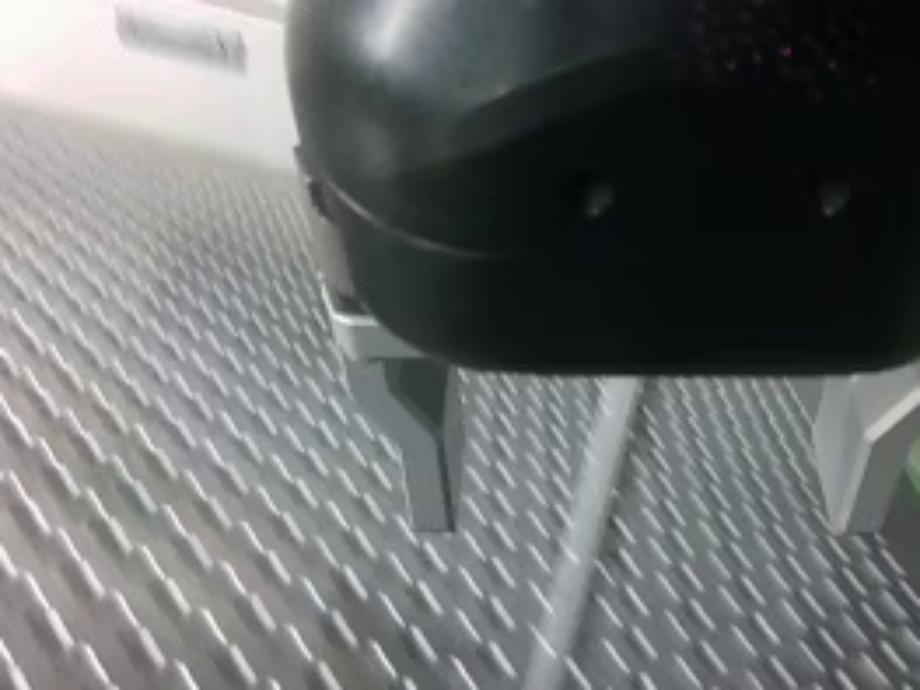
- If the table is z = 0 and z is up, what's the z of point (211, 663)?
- 0.0cm
